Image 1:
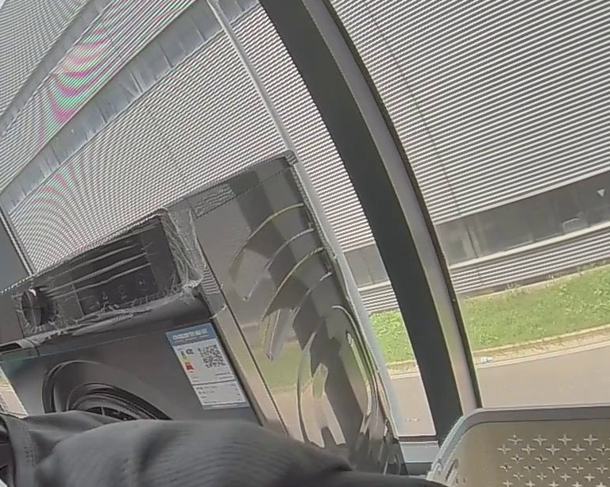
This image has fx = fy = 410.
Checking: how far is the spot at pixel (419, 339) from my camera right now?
70.0 cm.
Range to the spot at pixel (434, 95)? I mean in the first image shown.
About 73.9 cm.
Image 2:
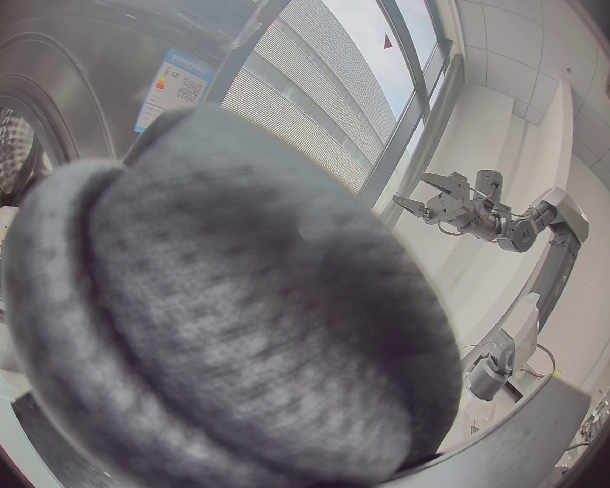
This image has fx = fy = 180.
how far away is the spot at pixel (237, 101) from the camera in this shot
It's roughly 56.6 cm from the lens.
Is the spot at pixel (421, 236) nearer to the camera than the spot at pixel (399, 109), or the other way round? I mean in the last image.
The spot at pixel (399, 109), by the look of it.
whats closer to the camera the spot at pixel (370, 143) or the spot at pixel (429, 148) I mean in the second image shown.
The spot at pixel (370, 143) is nearer the lens.
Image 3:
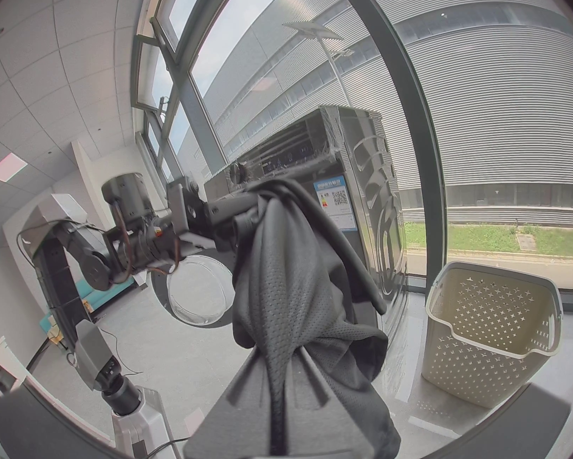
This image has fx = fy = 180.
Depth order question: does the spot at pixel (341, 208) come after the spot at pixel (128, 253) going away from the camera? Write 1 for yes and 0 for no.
1
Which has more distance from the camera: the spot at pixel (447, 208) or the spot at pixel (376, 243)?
The spot at pixel (447, 208) is deeper.
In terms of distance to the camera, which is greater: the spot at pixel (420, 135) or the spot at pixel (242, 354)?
The spot at pixel (242, 354) is further away.
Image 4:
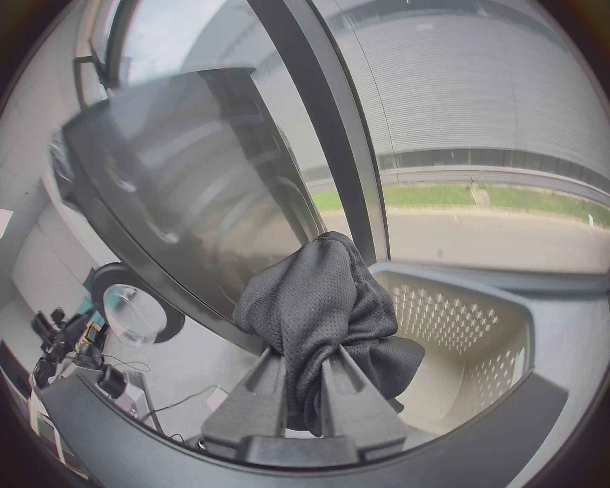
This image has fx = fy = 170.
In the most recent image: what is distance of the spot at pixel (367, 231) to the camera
About 36.8 cm from the camera.
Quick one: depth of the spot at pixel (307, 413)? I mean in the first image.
Close to 51.1 cm.
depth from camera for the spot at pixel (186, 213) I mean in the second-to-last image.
Roughly 17.4 cm from the viewpoint.
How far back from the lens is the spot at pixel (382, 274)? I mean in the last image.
Depth: 30.1 cm.
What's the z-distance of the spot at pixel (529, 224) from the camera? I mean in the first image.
That's 75.7 cm.
